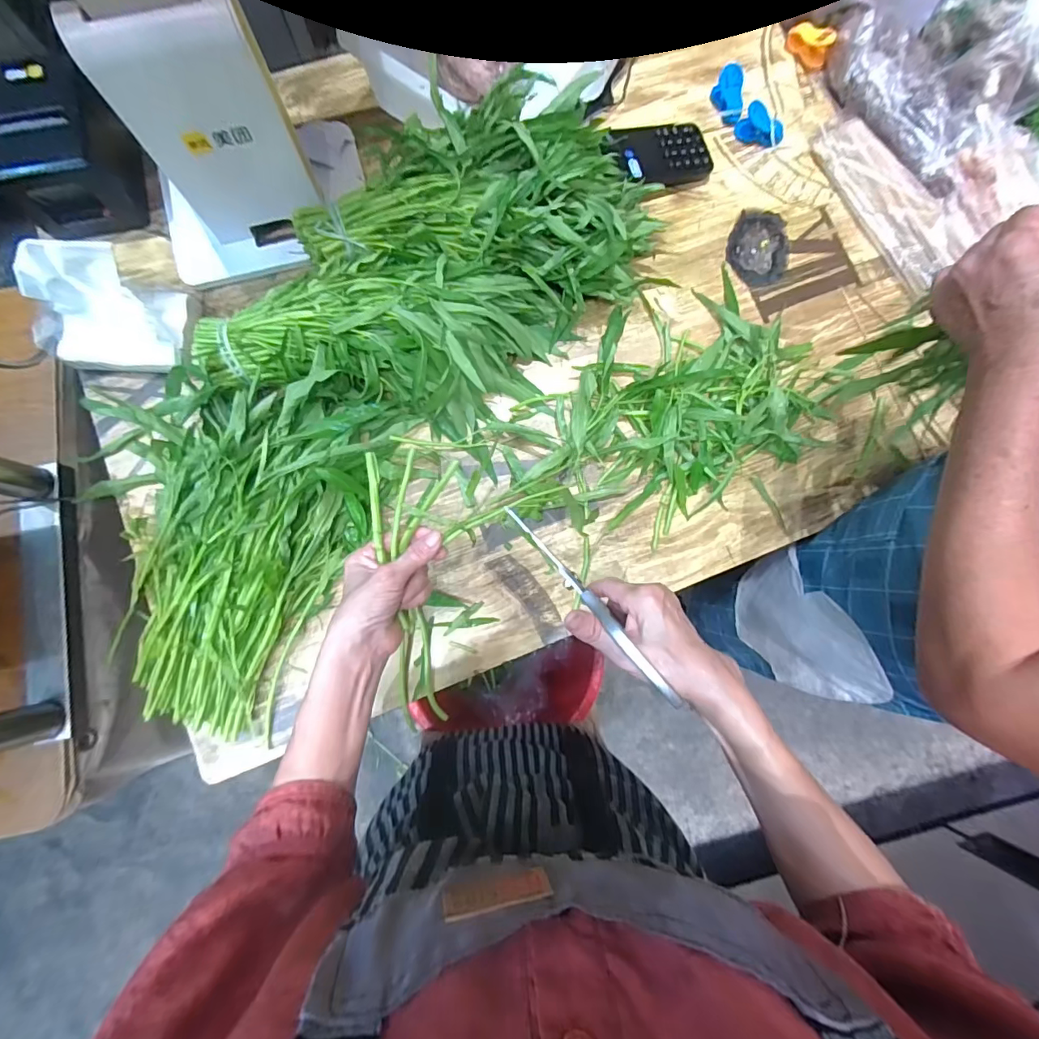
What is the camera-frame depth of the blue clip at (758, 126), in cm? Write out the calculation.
Edges: (741, 116), (779, 144)
Real size across the view ≈ 6.0 cm
Size in the image = √((779 − 741)² + (144 − 116)²) = 47 px
Focal length ≈ 490 px
Depth = focal length × real size ÷ size in the image = 490 × 6.0 ÷ 47 = 62.6 cm
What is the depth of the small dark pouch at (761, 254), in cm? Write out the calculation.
Edges: (757, 208), (757, 288)
Real size across the view ≈ 10.2 cm
Size in the image = 288 − 208 = 80 px
Depth = focal length × real size ÷ size in the image = 490 × 10.2 ÷ 80 = 62.5 cm
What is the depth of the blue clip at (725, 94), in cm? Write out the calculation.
Edges: (729, 63), (727, 125)
Real size across the view ≈ 8.1 cm
Size in the image = √((729 − 727)² + (125 − 63)²) = 62 px
Depth = focal length × real size ÷ size in the image = 490 × 8.1 ÷ 62 = 64.0 cm
